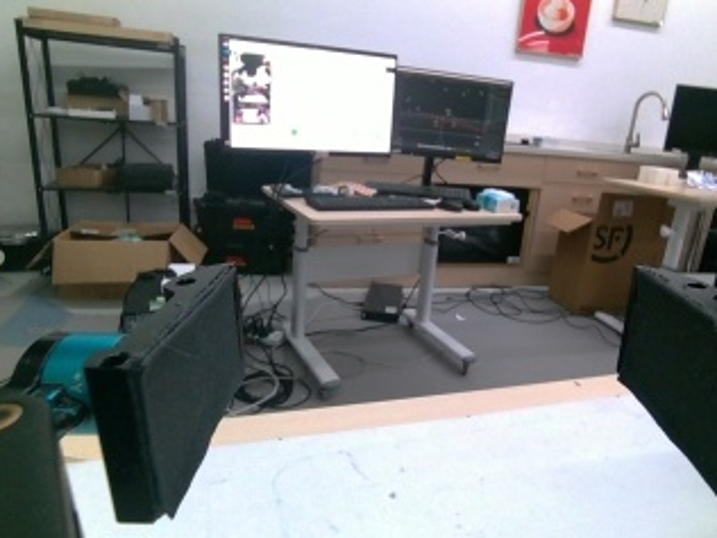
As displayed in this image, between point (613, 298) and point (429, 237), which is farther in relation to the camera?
point (613, 298)

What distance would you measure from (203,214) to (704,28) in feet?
11.851

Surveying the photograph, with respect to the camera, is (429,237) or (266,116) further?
(429,237)

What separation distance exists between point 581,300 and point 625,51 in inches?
76.15

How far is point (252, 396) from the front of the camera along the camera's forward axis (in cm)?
167.5

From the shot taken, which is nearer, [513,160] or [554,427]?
[554,427]

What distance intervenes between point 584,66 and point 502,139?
183.0cm

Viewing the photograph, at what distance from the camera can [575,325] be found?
2424mm

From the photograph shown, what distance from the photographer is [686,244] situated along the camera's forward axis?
6.939 ft

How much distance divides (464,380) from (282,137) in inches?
43.45

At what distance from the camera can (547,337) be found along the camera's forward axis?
7.438 ft

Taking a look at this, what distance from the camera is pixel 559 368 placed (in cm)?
197.6

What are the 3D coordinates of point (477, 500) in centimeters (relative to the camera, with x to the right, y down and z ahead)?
(9.8, 19.1, 40.0)

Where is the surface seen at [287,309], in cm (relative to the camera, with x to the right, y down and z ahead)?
(-34.8, 20.1, 245.7)

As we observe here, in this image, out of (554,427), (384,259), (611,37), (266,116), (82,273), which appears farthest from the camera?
(611,37)

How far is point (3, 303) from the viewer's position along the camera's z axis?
2.310 m

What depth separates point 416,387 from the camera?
1.786 metres

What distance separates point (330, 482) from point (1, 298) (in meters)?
2.524

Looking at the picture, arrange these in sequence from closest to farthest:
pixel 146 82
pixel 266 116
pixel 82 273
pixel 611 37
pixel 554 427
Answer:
pixel 554 427 < pixel 266 116 < pixel 82 273 < pixel 146 82 < pixel 611 37

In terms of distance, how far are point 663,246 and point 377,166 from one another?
156.2 cm

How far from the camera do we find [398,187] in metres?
1.995

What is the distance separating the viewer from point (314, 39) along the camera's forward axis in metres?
2.896

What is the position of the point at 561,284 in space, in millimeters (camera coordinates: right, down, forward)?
(1136, 89, 2693)
